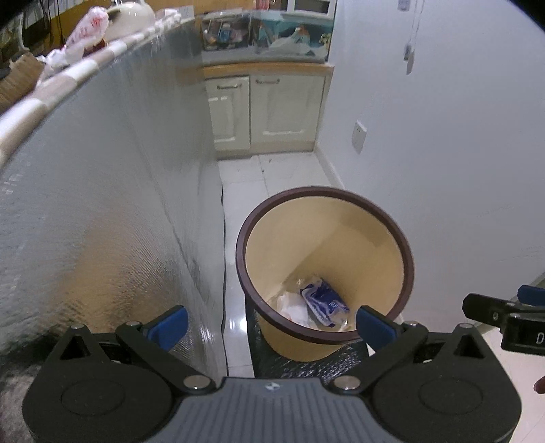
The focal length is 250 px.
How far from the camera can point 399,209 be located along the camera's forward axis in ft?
2.317

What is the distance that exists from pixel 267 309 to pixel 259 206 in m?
0.160

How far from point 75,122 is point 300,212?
1.192 feet

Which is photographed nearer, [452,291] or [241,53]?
[452,291]

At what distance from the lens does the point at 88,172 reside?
11.5 cm

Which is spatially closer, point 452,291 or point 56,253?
point 56,253

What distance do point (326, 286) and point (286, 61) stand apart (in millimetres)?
958

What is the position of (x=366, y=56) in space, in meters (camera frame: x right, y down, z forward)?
(0.326, -0.665, 0.648)

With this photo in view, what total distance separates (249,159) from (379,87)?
2.516 ft

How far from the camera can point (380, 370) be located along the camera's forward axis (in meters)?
0.064

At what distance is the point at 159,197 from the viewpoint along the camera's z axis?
0.885ft

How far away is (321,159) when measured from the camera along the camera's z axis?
1.233m

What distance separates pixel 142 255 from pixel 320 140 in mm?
1208

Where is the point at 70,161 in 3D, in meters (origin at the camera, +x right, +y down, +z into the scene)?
(-0.105, -0.046, 0.096)

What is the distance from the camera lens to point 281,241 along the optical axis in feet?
1.507

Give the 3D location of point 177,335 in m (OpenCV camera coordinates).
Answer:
(-0.049, 0.045, 0.120)

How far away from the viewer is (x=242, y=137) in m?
1.159

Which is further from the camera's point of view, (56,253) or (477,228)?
(477,228)

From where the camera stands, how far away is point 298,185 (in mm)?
1154

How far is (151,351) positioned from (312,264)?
489mm

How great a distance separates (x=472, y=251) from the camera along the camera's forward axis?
434 millimetres

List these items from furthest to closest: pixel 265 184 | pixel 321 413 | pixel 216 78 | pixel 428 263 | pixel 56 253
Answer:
pixel 265 184 → pixel 216 78 → pixel 428 263 → pixel 56 253 → pixel 321 413

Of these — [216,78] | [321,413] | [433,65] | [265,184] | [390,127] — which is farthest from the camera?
[265,184]
